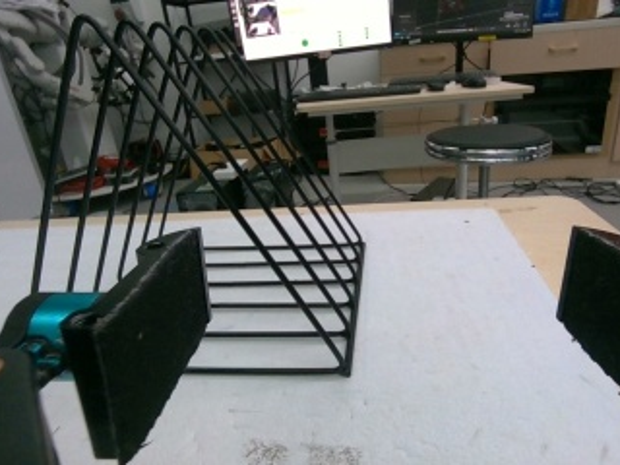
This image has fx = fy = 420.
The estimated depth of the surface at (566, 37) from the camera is 204.8 cm.
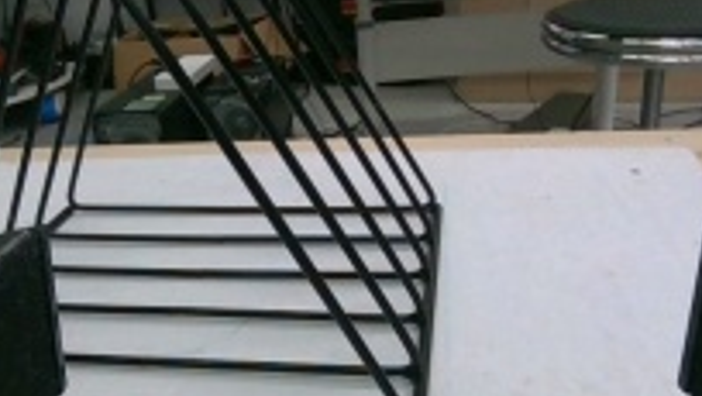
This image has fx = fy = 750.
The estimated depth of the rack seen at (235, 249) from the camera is 33.5 cm.
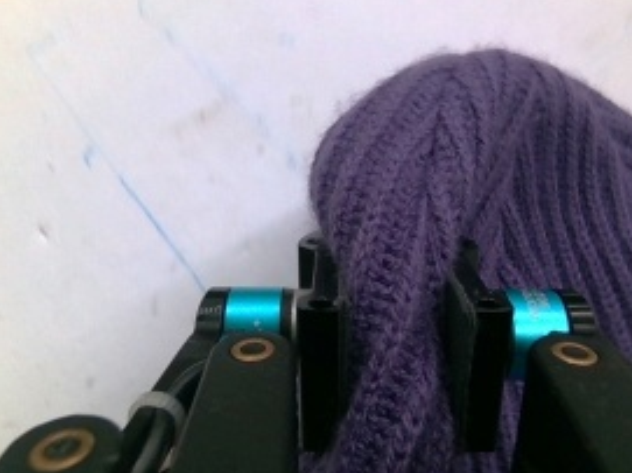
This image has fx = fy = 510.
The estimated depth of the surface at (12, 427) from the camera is 15.8 cm.
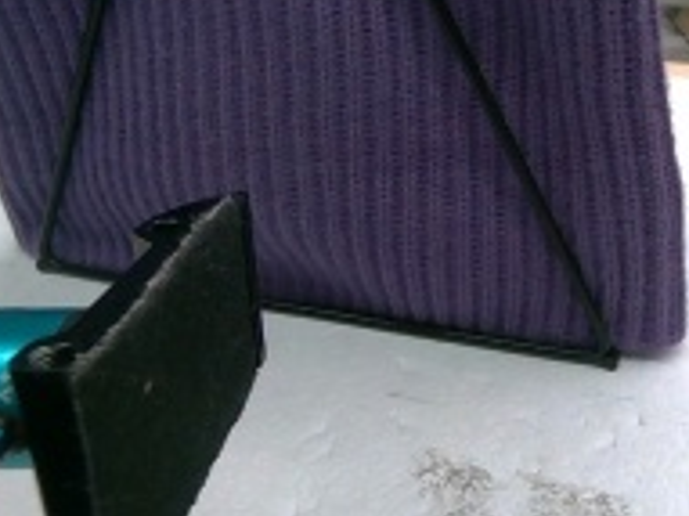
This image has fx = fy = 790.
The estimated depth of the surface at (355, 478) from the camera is 19.2 cm.
